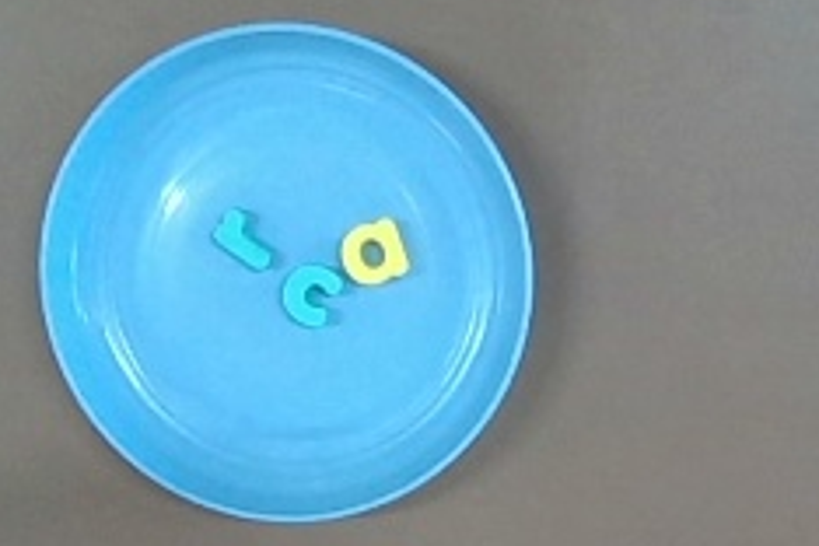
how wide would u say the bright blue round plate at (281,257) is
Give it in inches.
around 8 in
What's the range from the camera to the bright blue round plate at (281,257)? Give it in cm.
around 56 cm
